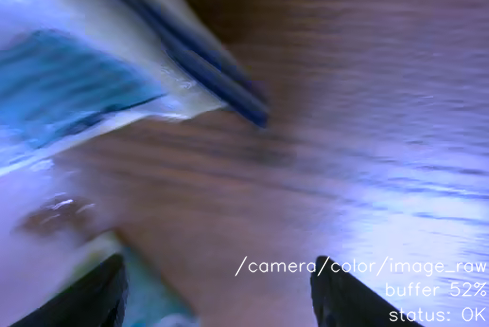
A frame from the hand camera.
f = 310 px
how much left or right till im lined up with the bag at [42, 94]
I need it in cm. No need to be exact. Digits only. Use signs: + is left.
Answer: 5
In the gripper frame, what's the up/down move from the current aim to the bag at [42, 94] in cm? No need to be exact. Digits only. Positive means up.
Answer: 5
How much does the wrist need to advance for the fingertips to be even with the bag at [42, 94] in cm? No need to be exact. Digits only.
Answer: 2
